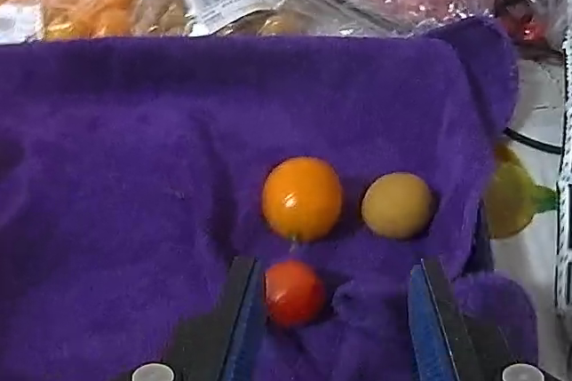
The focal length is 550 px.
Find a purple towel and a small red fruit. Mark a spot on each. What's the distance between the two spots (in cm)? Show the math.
Purple towel: at (115, 205), depth ~ 23.6 cm
Small red fruit: at (292, 289), depth ~ 18.2 cm
Offset across the image ~ 8.9 cm
Depth offset = 23.6 - 18.2 = 5.4 cm
Distance = sqrt(offset across the image**2 + depth offset**2) = sqrt(8.9**2 + 5.4**2) = 10.4 cm
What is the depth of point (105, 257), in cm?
21.4
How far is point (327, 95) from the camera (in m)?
0.277
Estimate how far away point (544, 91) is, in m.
0.300
